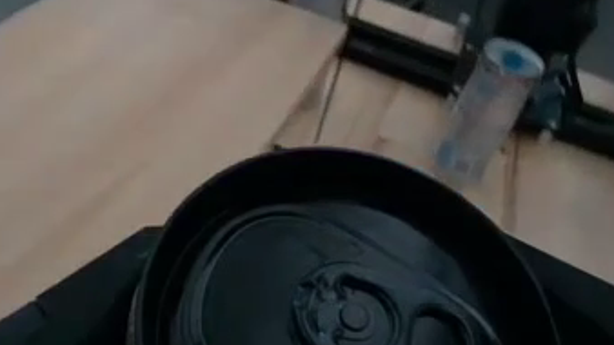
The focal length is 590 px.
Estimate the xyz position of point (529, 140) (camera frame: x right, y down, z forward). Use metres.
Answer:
(0.246, -0.036, 0.671)

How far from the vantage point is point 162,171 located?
0.303 metres

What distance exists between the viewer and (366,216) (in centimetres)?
9.5

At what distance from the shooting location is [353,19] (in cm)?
75.5

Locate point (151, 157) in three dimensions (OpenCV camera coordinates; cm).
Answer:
(-8.3, -0.8, 30.9)

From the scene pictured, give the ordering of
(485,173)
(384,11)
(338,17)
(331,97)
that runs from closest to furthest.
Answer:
(338,17) → (485,173) → (331,97) → (384,11)

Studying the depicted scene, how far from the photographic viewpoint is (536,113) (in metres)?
0.672

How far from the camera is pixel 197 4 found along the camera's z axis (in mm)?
440

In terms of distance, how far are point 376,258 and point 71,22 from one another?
35.9 cm

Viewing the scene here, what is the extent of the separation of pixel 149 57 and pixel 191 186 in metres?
0.120

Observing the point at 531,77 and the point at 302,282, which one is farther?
the point at 531,77

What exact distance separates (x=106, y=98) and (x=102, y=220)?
95 mm

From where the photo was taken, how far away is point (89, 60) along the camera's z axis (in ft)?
1.177

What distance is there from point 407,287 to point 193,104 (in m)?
0.284

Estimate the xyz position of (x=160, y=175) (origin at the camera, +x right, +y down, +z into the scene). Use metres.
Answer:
(-0.076, 0.001, 0.302)

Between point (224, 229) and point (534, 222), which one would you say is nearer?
point (224, 229)

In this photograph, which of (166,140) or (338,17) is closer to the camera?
(166,140)

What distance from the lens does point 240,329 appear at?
0.077 meters

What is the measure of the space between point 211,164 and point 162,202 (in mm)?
39

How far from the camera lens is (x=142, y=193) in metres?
0.289

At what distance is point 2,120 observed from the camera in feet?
0.996

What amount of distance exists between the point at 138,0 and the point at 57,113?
14.3 centimetres

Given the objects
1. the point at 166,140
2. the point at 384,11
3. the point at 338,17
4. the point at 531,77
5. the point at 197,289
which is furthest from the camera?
the point at 384,11
